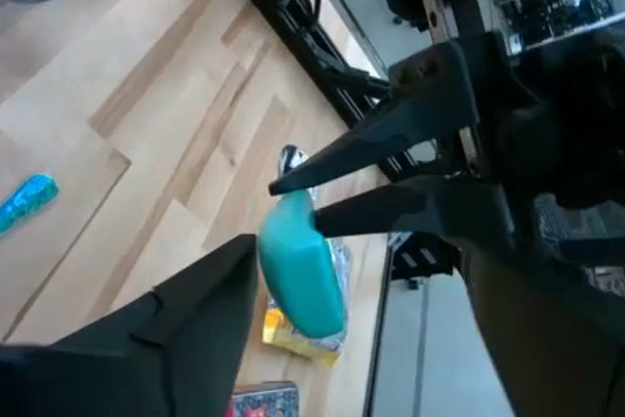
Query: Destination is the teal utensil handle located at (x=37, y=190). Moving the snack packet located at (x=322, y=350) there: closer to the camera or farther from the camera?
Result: Closer
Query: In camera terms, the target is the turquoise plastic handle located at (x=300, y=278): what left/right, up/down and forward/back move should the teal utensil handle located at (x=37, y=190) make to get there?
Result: Right: 6.9 inches, down: 0.6 inches, back: 6.7 inches
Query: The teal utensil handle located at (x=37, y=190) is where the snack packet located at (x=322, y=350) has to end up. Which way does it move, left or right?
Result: Left
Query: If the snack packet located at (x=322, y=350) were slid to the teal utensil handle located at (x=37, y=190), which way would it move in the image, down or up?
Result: Up
